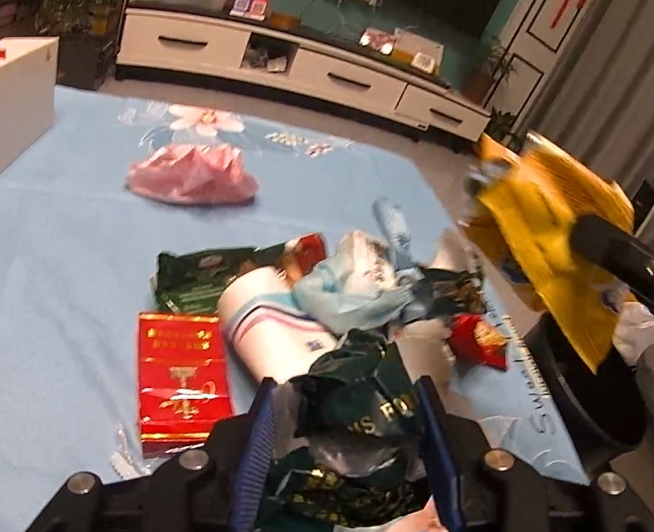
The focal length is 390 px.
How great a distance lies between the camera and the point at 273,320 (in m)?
0.230

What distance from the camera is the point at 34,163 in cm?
32.5

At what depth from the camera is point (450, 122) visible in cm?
206.7

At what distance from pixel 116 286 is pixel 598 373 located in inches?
24.61

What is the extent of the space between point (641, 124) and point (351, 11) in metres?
1.781

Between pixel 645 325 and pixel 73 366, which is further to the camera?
pixel 645 325

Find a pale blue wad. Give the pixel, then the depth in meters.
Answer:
(348, 295), 0.270 meters

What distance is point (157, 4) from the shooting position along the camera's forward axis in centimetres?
136.7

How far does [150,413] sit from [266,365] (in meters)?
0.073

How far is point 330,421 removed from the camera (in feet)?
0.341

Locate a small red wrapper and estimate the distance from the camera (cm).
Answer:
[477, 339], 31.3 cm

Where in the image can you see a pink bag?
(190, 175)

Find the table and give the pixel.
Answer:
(0,289)

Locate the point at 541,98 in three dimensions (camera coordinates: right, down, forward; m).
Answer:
(1.501, -1.219, 2.271)

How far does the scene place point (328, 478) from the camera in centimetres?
9.9

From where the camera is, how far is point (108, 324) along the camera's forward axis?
238 millimetres

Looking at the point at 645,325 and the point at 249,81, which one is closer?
the point at 645,325

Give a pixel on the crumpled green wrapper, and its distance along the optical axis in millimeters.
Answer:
(361, 428), 100 millimeters

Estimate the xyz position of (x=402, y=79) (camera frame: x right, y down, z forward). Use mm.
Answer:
(381, -977, 1827)

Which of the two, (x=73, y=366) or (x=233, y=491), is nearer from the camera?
(x=233, y=491)

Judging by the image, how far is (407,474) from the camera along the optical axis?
0.337 ft

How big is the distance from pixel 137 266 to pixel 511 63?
262.3 centimetres
